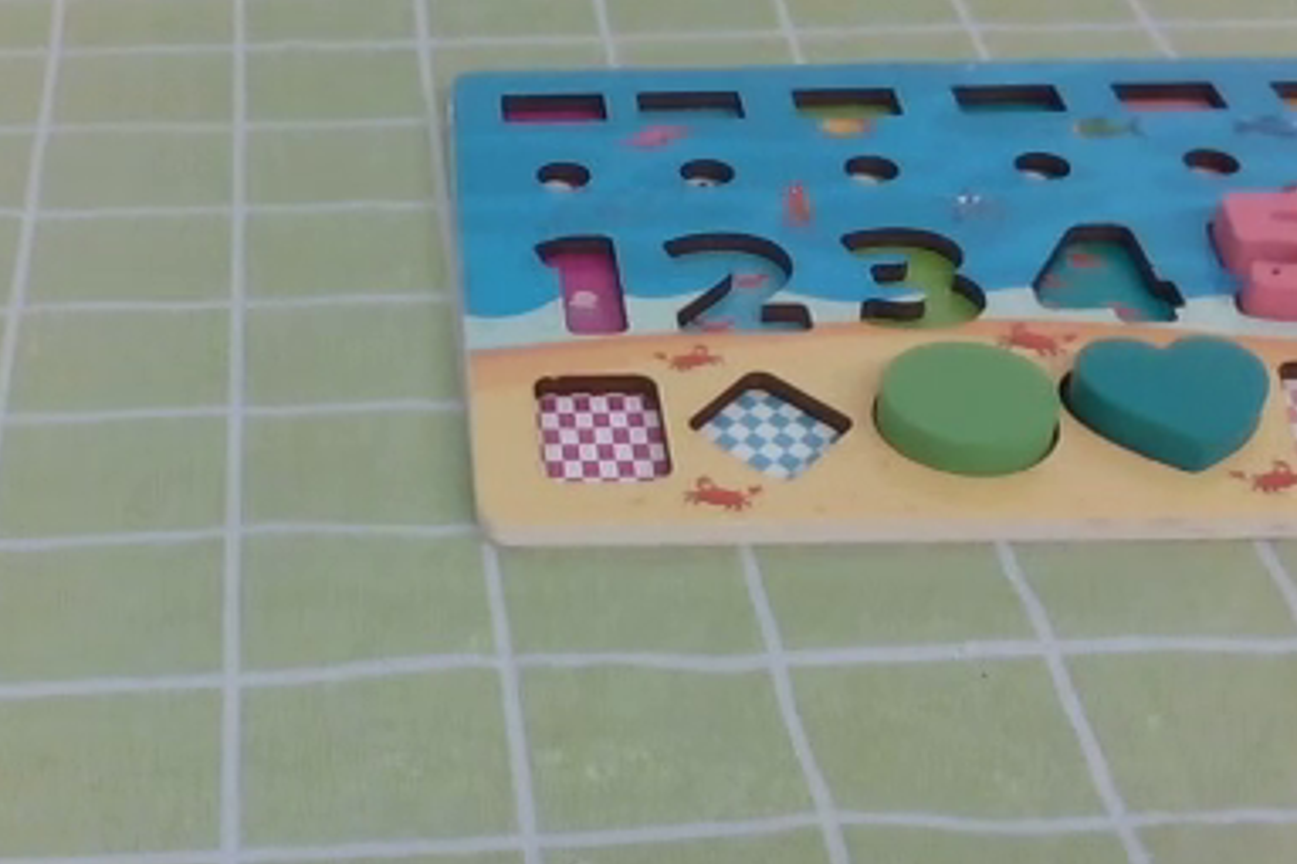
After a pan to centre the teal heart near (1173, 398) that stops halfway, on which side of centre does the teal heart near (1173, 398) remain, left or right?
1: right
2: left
1
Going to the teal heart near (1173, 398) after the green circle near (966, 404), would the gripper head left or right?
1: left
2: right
2
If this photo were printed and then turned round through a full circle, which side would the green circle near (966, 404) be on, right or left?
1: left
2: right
2
